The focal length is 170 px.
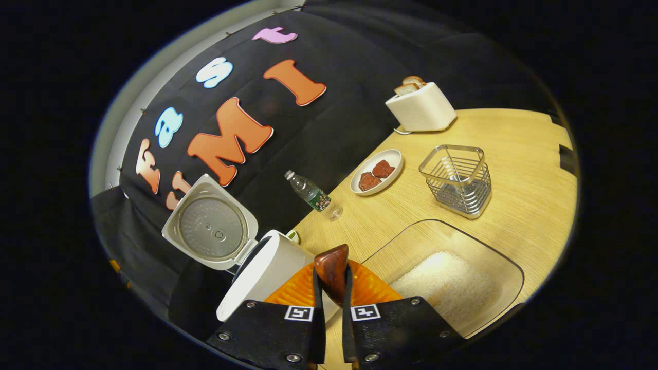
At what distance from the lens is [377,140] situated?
28.37 inches

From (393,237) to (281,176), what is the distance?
539 millimetres

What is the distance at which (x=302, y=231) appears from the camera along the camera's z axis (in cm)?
64.2

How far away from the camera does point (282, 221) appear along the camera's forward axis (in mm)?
759

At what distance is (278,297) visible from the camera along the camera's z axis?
7.6cm

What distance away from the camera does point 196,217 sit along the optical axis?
11.94 inches

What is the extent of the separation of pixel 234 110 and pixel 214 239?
57.6 centimetres

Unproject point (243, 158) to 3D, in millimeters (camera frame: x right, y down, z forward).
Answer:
(-371, -148, 617)

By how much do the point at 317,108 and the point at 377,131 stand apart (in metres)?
0.30

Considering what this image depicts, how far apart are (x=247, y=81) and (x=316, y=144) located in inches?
18.67

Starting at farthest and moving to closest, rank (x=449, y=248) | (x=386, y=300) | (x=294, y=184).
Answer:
(x=294, y=184) → (x=449, y=248) → (x=386, y=300)

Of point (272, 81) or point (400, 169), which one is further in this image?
point (272, 81)

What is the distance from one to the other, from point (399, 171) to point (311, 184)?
0.843ft

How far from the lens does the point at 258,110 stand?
1.854ft

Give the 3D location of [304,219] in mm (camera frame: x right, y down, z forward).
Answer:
(-121, 155, 730)

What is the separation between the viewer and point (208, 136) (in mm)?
539

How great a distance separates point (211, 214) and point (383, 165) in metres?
0.53

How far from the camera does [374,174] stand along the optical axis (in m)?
0.52

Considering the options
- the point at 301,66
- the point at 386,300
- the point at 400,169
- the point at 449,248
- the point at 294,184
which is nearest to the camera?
the point at 386,300

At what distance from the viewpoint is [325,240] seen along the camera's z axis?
0.48m

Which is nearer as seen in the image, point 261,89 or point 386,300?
point 386,300

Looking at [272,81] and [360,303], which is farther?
[272,81]

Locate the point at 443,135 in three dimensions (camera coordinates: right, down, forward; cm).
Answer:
(34.5, -18.7, 39.0)
